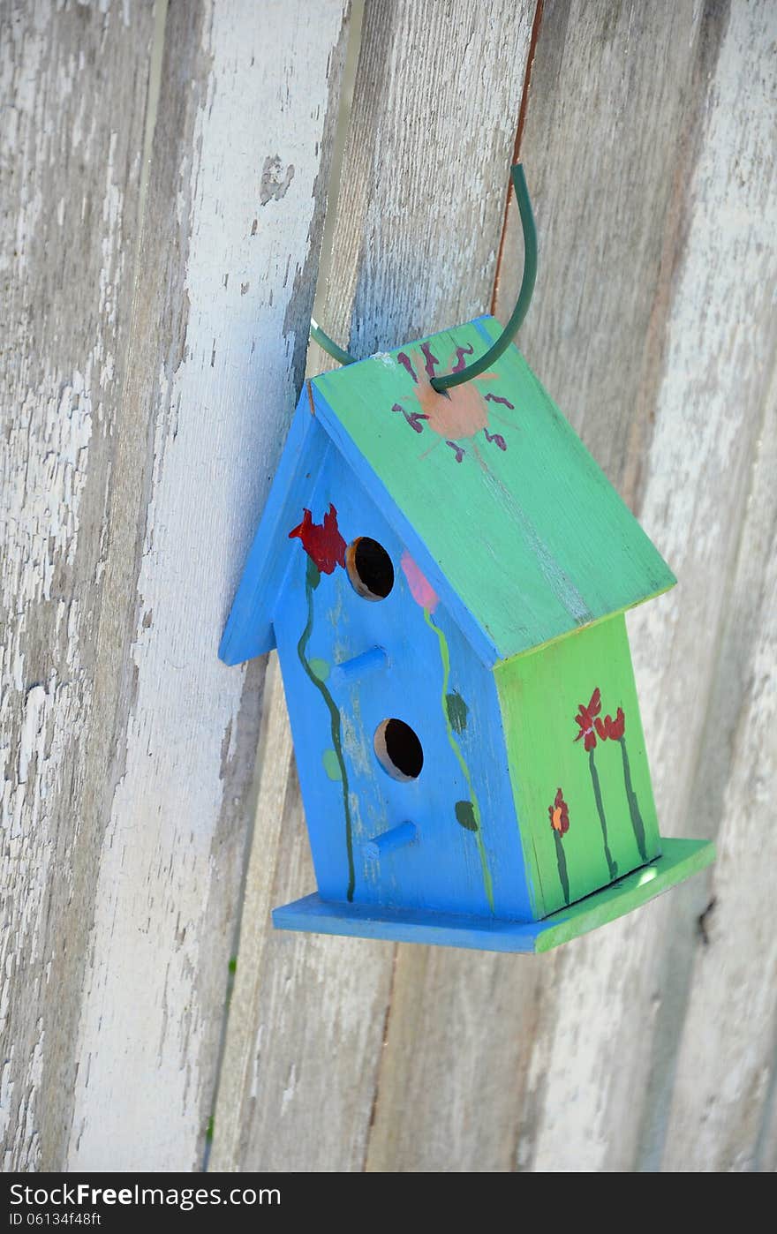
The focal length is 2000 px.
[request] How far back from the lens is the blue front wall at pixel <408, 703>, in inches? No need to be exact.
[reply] It's about 27 in away.
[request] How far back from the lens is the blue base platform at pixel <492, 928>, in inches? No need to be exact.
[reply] It's about 26 in away.
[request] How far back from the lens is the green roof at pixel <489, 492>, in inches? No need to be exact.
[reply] It's about 27 in away.
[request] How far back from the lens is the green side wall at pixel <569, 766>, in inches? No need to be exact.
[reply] It's about 27 in away.
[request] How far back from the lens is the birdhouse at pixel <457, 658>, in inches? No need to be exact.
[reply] It's about 26 in away.
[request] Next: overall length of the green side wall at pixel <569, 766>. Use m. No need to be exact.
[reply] Probably 0.09 m.
